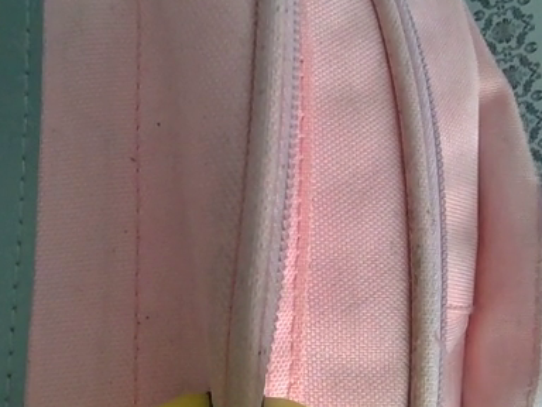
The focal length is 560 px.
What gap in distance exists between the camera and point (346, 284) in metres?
0.13

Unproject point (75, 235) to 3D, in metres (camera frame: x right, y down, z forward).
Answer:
(-0.042, 0.007, 0.116)

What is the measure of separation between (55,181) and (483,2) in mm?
752

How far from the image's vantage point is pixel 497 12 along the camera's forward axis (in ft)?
2.42

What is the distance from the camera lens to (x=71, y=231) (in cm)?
11.7

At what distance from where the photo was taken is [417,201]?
13.9cm

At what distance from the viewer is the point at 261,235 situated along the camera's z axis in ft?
0.30

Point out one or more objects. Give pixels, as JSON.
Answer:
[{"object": "pink fabric", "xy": [356, 166]}]

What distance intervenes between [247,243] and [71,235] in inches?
1.81

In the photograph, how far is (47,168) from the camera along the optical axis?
118 mm

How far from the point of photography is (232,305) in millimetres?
90

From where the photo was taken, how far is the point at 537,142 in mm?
717

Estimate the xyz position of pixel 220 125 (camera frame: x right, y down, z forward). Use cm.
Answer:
(-0.9, -1.4, 10.2)
